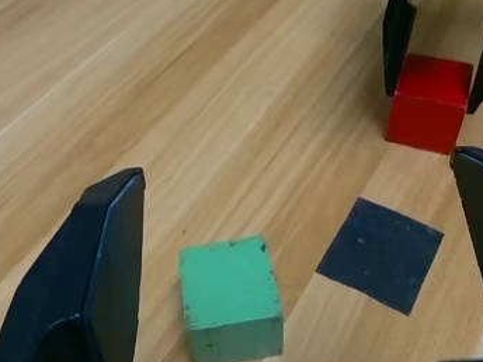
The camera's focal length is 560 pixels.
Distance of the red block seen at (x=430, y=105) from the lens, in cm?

It's roughly 31.1 cm from the lens.

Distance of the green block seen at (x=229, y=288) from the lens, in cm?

It's roughly 23.8 cm from the lens.

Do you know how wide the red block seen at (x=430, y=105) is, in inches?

I'd estimate 1.5 in.

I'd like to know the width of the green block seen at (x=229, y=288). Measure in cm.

Close to 4.0 cm.

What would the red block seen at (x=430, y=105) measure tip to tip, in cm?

around 5.5 cm

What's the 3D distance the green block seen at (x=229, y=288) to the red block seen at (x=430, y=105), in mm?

About 159 mm.

